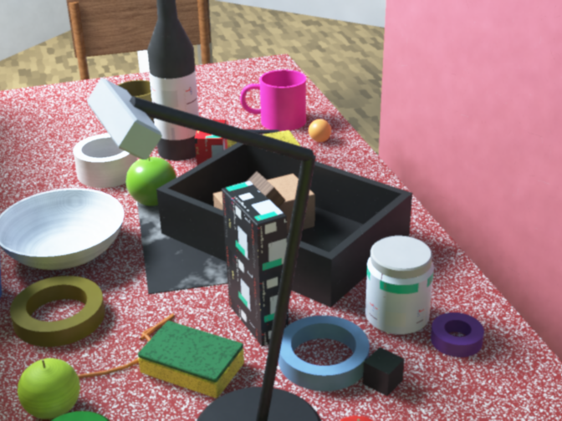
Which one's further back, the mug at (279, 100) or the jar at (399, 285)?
the mug
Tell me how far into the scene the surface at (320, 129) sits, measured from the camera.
1.44 m
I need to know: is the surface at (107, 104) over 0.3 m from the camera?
yes
